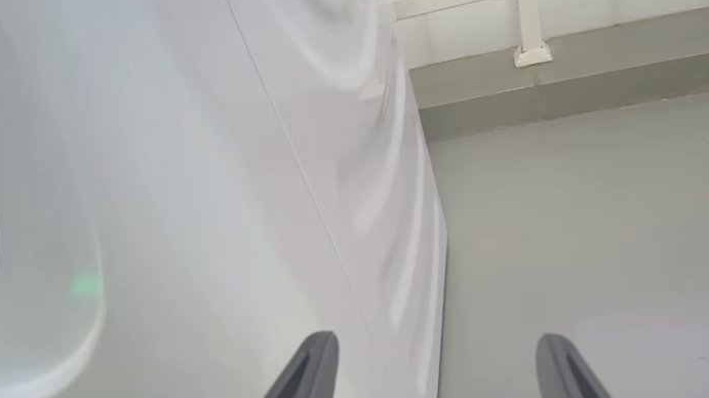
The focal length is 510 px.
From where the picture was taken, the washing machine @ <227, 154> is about 8.3 in away.
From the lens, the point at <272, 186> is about 9.1 in away.
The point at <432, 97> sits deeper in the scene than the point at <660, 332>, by 18.0 in.
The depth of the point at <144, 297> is 10.5 in.
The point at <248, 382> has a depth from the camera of 11.8 in.
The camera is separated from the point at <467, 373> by 20.0 in.
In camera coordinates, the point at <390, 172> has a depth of 16.9 in.
